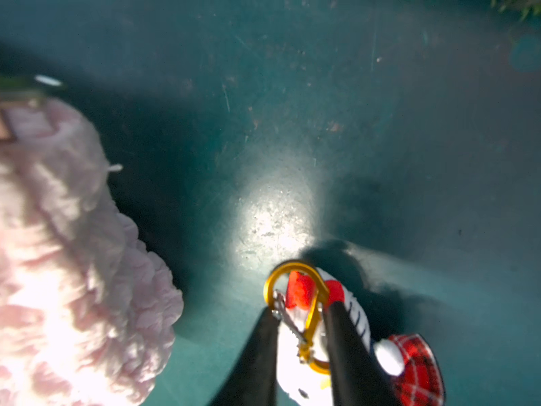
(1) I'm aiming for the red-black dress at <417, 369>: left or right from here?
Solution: right
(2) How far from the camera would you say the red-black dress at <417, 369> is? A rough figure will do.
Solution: 11 centimetres
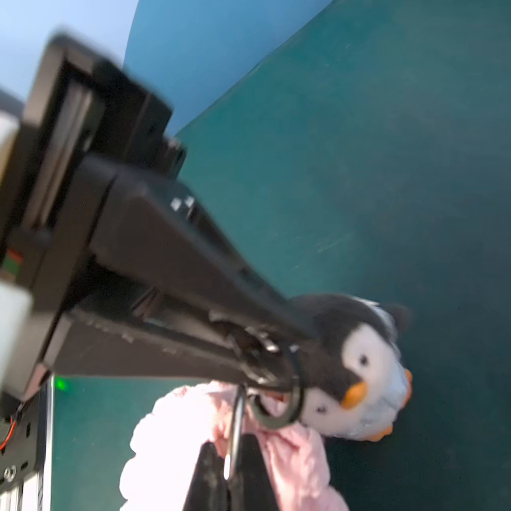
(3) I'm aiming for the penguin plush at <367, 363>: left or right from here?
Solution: right
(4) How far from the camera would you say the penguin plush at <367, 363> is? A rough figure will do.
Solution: 13 centimetres
